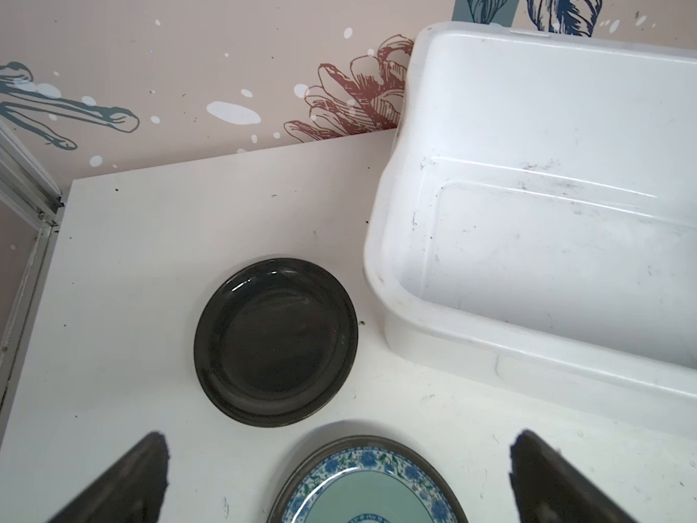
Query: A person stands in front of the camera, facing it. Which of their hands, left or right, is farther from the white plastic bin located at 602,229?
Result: right
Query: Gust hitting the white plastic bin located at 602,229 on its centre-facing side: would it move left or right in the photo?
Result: right
